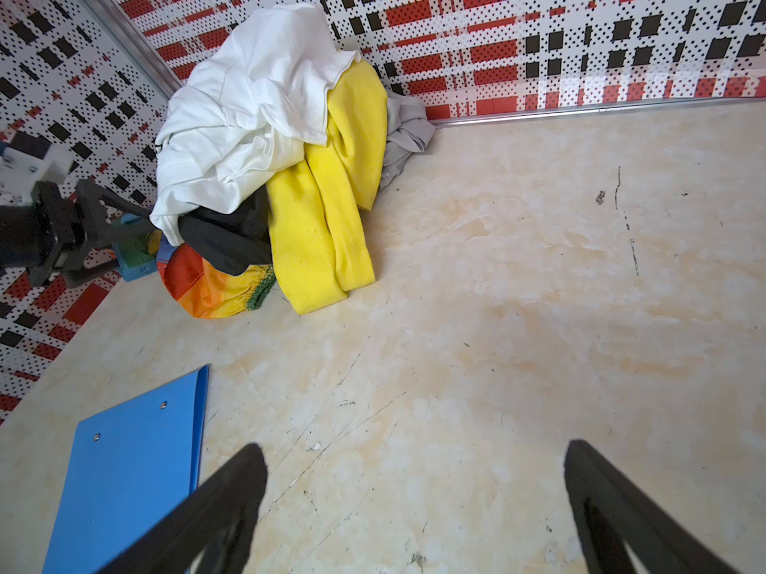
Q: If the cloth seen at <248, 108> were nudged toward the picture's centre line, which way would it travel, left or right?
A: right
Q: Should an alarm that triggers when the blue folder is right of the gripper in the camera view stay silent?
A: yes
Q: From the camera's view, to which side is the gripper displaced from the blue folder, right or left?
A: right
